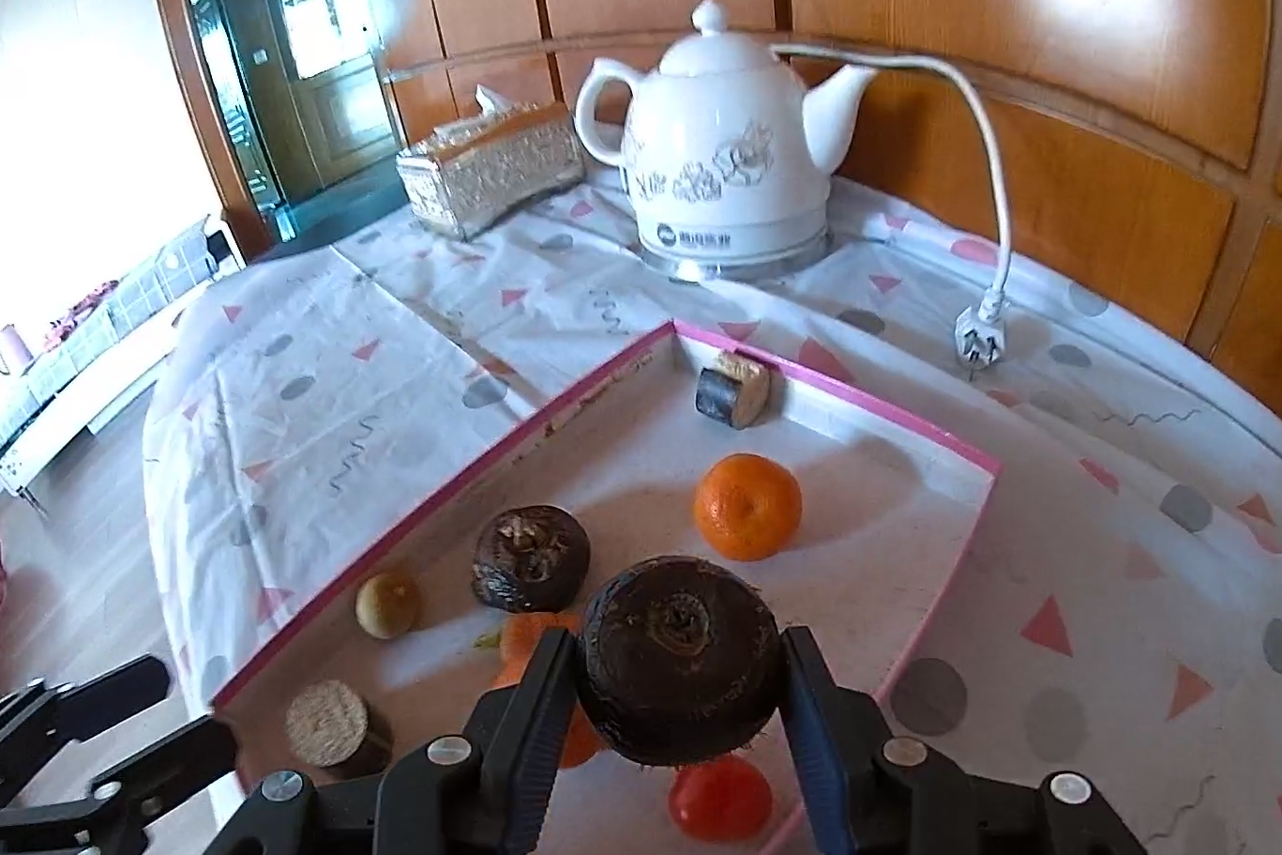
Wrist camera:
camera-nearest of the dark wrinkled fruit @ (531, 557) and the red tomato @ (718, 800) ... red tomato
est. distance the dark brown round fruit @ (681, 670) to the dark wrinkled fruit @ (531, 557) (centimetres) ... 12.2
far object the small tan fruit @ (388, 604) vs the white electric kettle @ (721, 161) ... white electric kettle
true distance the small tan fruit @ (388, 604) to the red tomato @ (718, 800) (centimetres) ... 14.4
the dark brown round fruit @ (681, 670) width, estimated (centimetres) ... 3.9
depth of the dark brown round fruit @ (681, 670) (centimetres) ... 10.2
